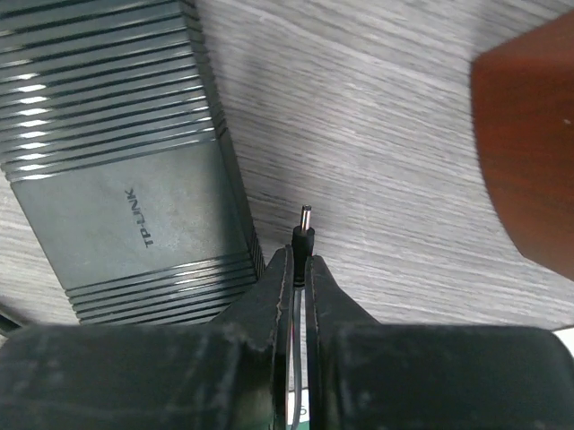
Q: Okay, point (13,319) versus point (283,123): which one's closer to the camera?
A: Point (283,123).
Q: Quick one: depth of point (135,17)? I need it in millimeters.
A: About 105 millimeters from the camera.
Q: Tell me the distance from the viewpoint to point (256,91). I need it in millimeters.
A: I'd estimate 140 millimeters.
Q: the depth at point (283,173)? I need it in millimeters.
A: Point (283,173) sits about 151 millimeters away.
